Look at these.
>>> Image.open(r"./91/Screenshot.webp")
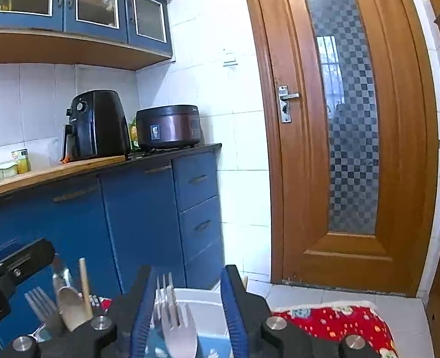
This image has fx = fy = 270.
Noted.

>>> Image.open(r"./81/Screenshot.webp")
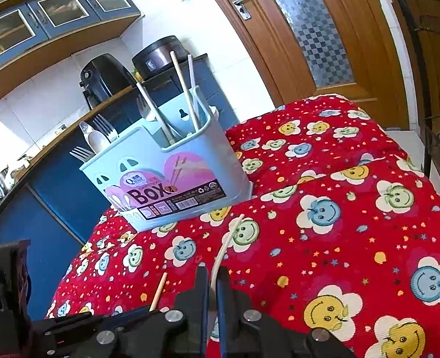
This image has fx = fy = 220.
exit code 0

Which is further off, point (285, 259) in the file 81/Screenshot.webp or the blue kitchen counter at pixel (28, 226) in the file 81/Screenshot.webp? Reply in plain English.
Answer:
The blue kitchen counter at pixel (28, 226) in the file 81/Screenshot.webp, by depth.
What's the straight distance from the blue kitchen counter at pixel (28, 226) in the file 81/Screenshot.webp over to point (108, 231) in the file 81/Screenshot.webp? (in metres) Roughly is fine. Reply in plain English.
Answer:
It's about 0.37 metres.
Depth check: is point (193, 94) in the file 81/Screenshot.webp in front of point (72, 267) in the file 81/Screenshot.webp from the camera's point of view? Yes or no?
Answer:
Yes.
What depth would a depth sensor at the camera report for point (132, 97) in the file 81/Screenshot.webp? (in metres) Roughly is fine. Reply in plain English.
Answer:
Somewhere near 0.86 metres.
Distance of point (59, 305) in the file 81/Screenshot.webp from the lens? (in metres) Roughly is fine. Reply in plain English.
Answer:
Its depth is about 0.26 metres.
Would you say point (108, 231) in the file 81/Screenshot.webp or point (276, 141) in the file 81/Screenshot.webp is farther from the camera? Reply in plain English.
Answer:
Point (108, 231) in the file 81/Screenshot.webp is further.
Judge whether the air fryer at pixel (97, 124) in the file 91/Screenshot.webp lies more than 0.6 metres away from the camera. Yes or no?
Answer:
Yes.
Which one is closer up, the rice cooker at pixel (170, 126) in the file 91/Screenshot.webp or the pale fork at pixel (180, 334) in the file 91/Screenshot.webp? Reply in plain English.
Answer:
Going with the pale fork.
